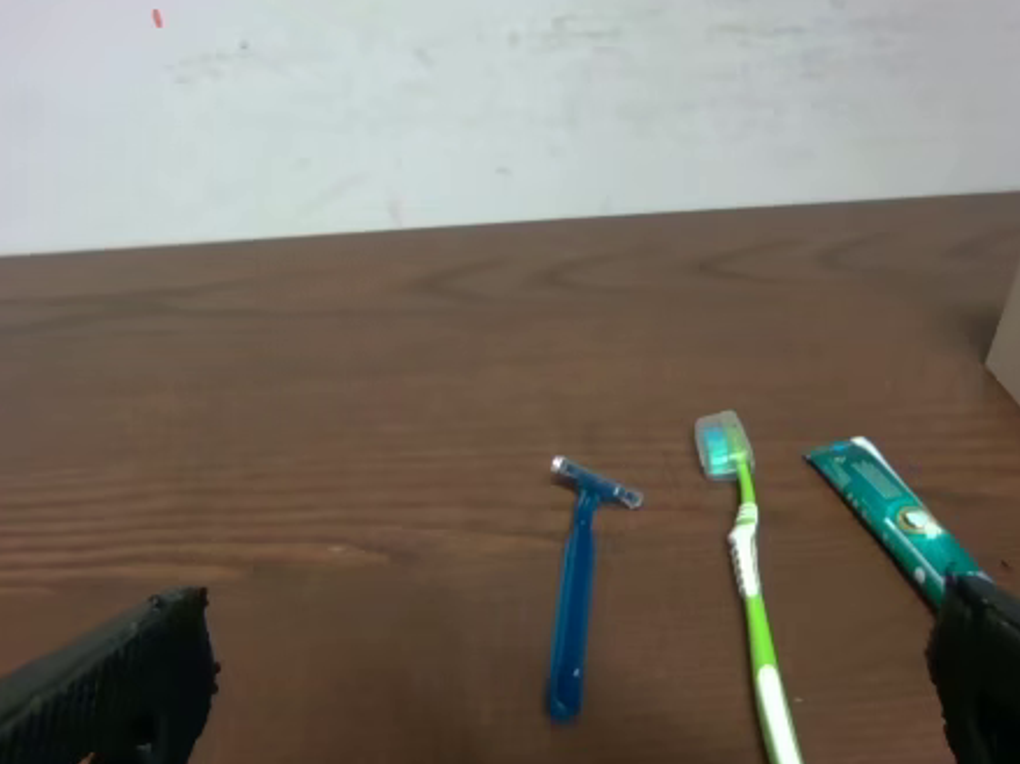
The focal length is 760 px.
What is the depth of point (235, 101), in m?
0.542
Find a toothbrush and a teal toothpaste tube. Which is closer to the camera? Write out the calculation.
Toothbrush: at (723, 447), depth ≈ 35.8 cm
Teal toothpaste tube: at (930, 558), depth ≈ 29.5 cm
Comparison: 29.5 < 35.8
Answer: teal toothpaste tube
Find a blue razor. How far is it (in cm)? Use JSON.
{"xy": [600, 491], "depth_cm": 34.9}
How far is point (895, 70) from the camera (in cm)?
57.3
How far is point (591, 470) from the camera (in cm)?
36.7
